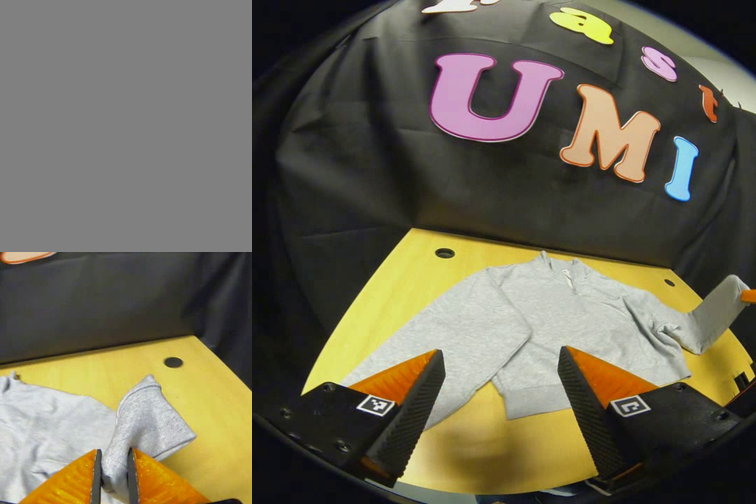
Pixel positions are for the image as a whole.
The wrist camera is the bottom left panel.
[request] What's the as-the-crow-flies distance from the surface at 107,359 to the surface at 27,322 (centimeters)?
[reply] 27.6 cm
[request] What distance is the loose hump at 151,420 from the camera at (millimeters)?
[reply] 173 mm
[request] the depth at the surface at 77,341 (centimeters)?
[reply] 65.1 cm
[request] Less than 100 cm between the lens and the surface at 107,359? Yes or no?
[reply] yes
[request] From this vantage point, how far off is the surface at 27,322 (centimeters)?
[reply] 56.8 cm
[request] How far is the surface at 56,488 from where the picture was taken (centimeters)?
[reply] 9.0 cm
